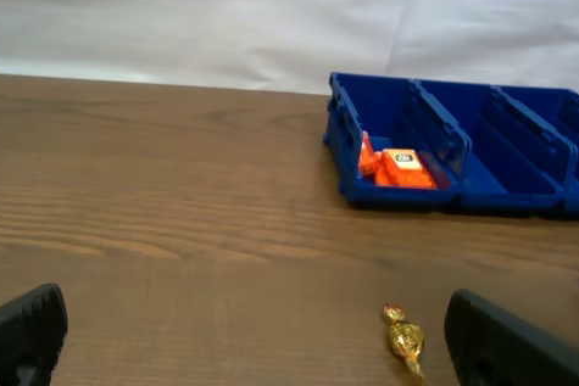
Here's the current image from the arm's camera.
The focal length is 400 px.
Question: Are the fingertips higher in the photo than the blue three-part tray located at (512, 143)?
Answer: No.

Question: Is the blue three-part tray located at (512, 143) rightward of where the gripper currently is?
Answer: Yes.

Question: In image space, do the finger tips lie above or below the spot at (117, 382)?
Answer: The finger tips appear above the spot at (117, 382) in the camera image.

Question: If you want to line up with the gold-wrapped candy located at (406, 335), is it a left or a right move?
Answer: Pretty sure it's right.

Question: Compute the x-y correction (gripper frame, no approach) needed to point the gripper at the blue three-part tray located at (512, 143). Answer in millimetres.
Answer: It's 265 millimetres to the right and 91 millimetres down in the gripper's frame.

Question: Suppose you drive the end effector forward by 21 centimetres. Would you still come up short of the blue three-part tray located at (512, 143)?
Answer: Yes.

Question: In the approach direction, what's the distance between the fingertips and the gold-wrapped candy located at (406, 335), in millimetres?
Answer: Still 123 millimetres.

